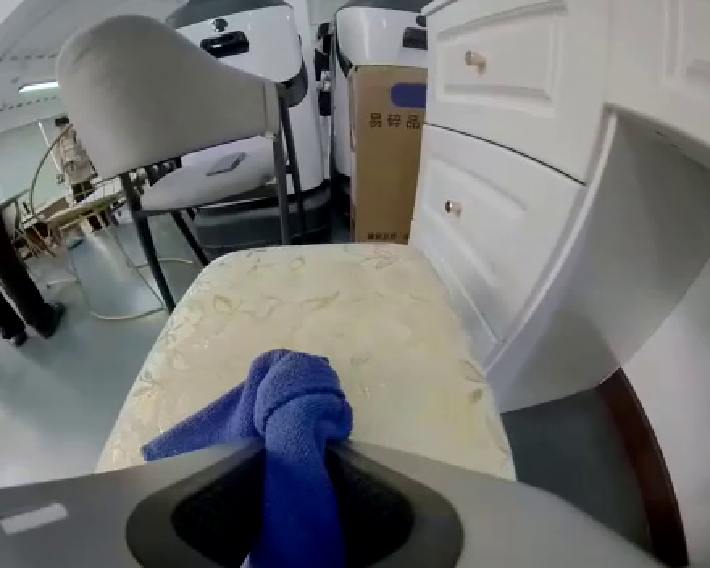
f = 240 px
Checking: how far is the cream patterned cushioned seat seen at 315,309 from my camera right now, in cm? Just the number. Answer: 17.4
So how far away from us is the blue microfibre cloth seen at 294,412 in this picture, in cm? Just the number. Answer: 8.9
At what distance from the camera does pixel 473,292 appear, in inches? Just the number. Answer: 15.3
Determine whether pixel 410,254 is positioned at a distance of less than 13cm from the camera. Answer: nope
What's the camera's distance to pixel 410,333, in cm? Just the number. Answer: 16.1
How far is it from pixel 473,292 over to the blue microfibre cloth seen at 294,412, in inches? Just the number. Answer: 14.5
